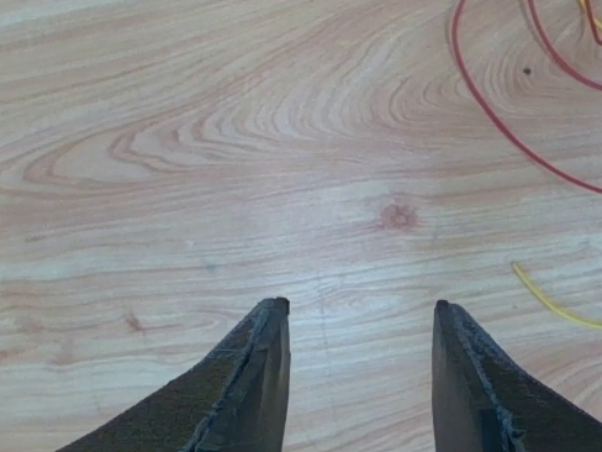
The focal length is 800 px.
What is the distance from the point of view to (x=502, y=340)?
35.1 cm

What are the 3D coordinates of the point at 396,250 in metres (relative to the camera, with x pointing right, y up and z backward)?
(0.043, -0.011, -0.357)

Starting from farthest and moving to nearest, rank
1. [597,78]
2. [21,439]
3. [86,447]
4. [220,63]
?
[21,439], [220,63], [597,78], [86,447]

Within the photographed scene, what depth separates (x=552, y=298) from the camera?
34.7 cm

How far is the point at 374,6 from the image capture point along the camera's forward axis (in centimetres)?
35.2

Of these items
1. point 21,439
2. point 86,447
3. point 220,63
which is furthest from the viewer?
point 21,439

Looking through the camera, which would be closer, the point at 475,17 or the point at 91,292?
the point at 475,17

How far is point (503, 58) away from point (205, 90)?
0.440 ft

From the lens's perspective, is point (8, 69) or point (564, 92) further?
point (8, 69)

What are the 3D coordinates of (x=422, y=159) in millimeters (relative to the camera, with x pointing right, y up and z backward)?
(54, 29, -353)

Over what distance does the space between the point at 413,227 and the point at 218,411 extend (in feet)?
0.89

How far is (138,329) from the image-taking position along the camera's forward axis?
379 millimetres

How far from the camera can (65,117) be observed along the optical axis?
0.38 metres

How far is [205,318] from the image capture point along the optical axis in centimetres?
37.3

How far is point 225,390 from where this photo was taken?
9.9cm

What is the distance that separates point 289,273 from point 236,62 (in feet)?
0.32

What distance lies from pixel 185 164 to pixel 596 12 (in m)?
0.19

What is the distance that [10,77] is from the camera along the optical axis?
382 mm

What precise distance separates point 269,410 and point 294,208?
25.5cm

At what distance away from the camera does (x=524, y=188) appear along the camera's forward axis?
1.135 feet

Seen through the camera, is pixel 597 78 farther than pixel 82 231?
No

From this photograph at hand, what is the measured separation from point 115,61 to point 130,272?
9.7 centimetres

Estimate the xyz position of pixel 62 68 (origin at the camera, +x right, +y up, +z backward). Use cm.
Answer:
(-10.9, 7.3, -37.7)
